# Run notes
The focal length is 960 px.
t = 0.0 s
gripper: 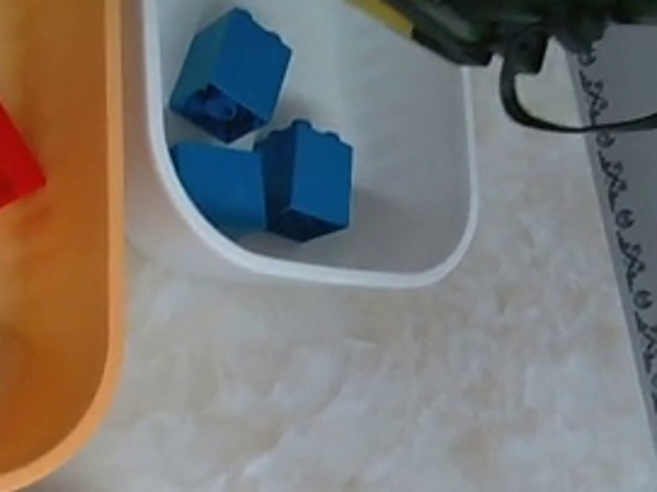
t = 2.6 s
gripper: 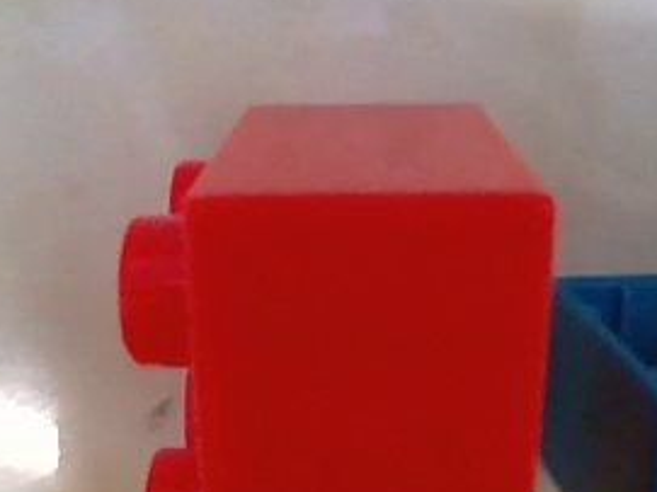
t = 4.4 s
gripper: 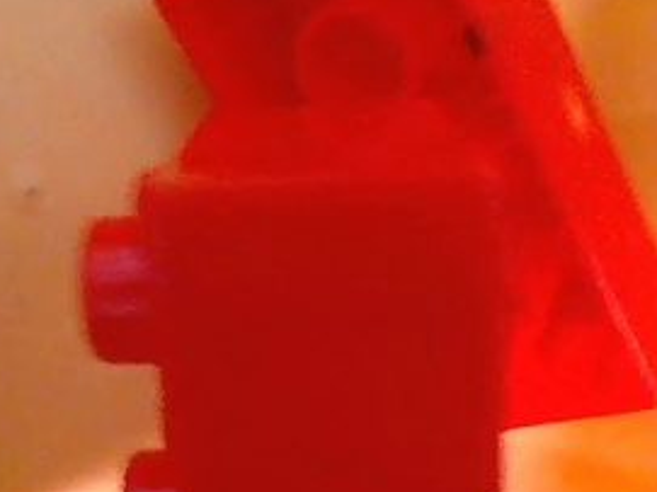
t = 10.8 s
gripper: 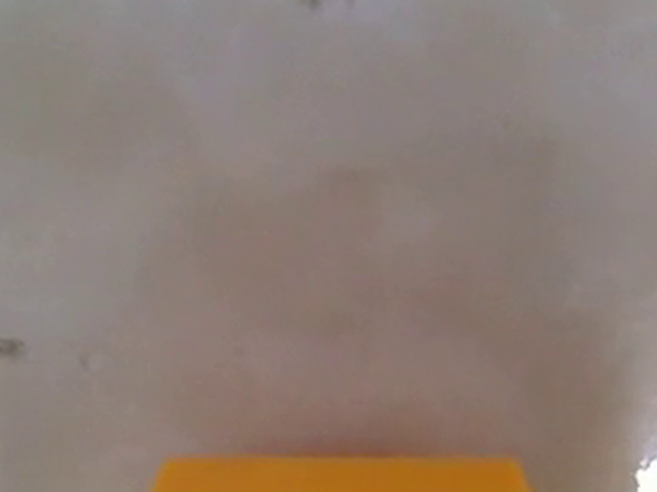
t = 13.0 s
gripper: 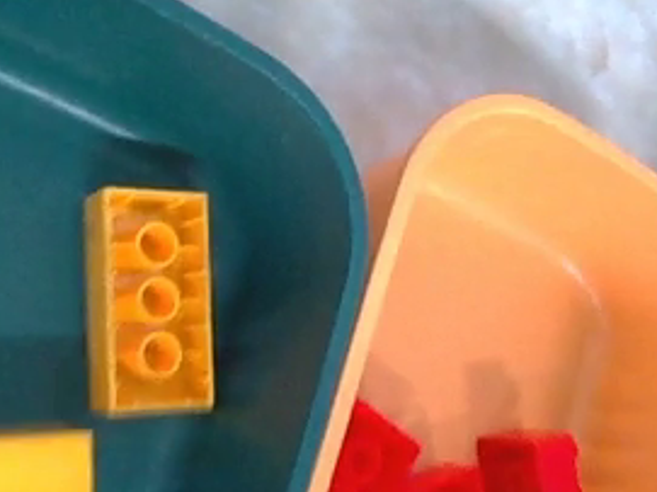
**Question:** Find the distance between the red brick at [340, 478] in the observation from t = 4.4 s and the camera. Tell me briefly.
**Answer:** Close to 2.2 inches.

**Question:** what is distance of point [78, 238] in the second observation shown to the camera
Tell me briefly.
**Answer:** About 3.6 inches from the camera.

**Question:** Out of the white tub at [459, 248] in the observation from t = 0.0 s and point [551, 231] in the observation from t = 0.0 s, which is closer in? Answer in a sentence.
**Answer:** It's the white tub at [459, 248] in the observation from t = 0.0 s.

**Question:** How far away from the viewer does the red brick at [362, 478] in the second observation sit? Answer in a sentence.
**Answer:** That's 2.1 inches.

